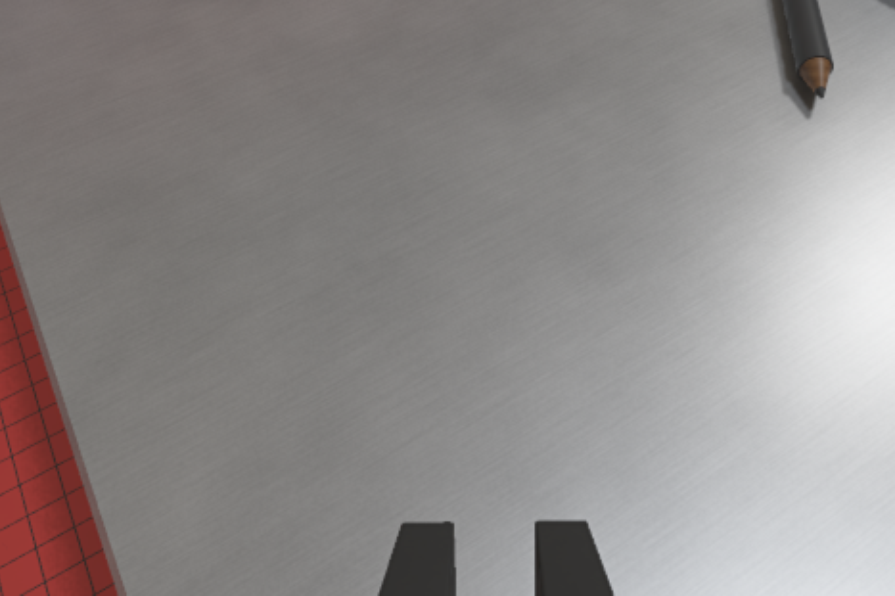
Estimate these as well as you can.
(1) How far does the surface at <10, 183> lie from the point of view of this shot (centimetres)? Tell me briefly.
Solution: About 21.4 cm.
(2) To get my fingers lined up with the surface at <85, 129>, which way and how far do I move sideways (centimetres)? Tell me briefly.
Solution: 11.5 cm to the left to line up with the surface at <85, 129>.
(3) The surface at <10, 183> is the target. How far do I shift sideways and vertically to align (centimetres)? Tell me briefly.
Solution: Jog 13.0 cm to the left and 2.7 cm up.
